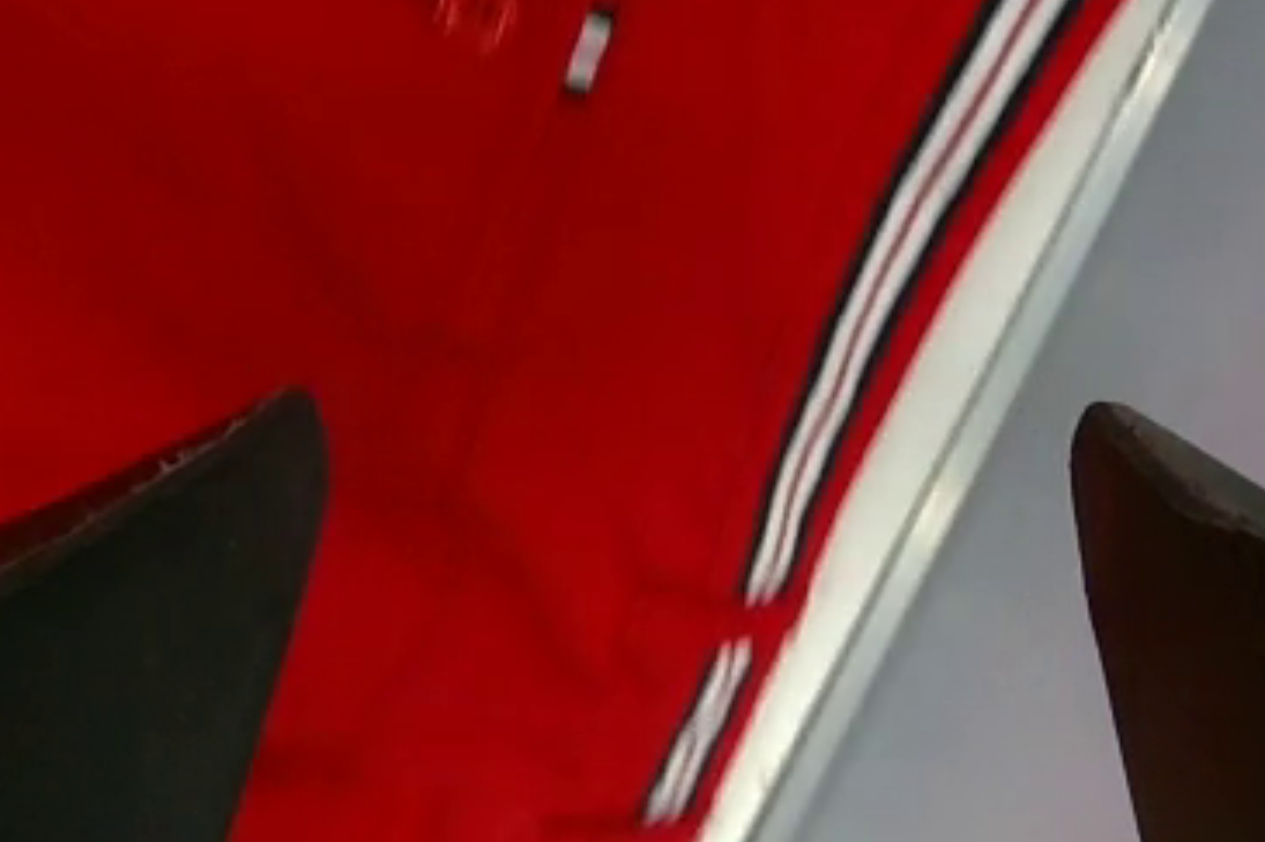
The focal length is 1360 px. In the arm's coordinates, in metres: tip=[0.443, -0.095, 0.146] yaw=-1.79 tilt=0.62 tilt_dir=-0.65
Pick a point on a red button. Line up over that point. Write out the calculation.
Red button: at (480, 8)
Spot straight below the gripper: (536, 162)
Error right in the picture ≈ -0.010 m
Error up in the picture ≈ 0.031 m
Picture right, in the arm's axes = (cos(yaw), sin(yaw)) = (cos(-1.79), sin(-1.79)) = (-0.217, -0.976)
Picture up, in the arm's axes = (-sin(yaw), cos(yaw)) = (0.976, -0.217)
Move = error right * picture right + error up * picture up = -0.010 * (-0.217, -0.976) + 0.031 * (0.976, -0.217) = (0.032, 0.003) m
New position = tip + move = (0.443, -0.095) + (0.032, 0.003) = (0.475, -0.092) m
Distance to move = sqrt(0.032^2 + 0.003^2) = 0.032 m
Lined up already (within 0.02 m)? 0.032 >= 0.02, so no
